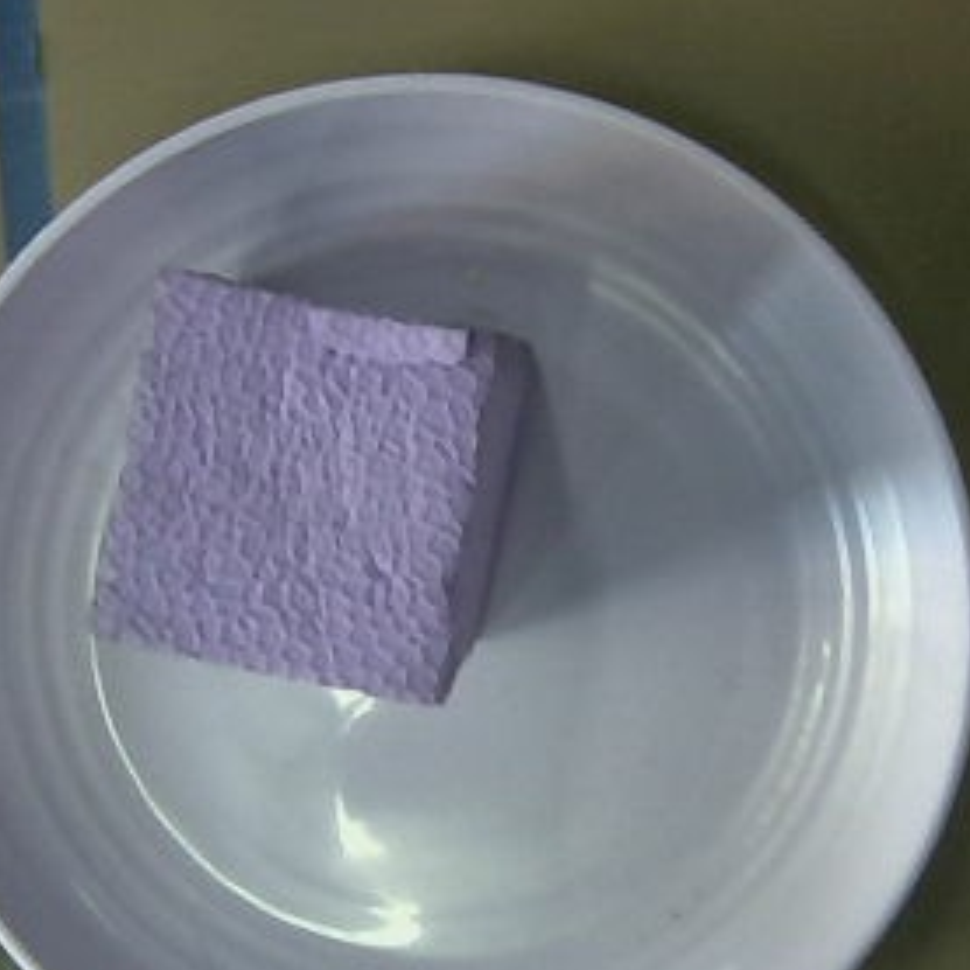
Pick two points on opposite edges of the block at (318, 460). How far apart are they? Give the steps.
Physical span ≈ 5.9 cm
Endpoints: (274, 674), (349, 314)
Span in pixels = √((349 − 274)² + (674 − 314)²) = 368 px
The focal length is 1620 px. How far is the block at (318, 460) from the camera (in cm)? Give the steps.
Depth = focal length × physical span ÷ span in pixels = 1620 × 5.9 ÷ 368 = 26.0 cm
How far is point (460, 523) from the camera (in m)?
0.26
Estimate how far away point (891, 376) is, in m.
0.28
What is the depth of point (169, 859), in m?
0.32
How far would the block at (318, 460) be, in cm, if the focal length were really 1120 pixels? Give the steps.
Depth = focal length × physical span ÷ span in pixels = 1120 × 5.9 ÷ 368 = 18.0 cm
